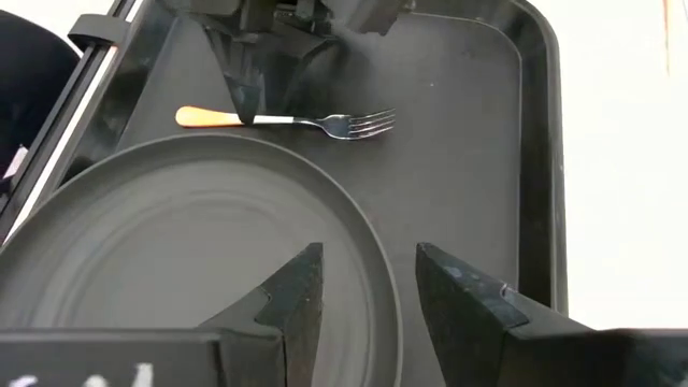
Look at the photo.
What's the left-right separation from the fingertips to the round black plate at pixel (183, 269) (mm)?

120mm left

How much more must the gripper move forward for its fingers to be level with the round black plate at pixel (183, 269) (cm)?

10.9cm

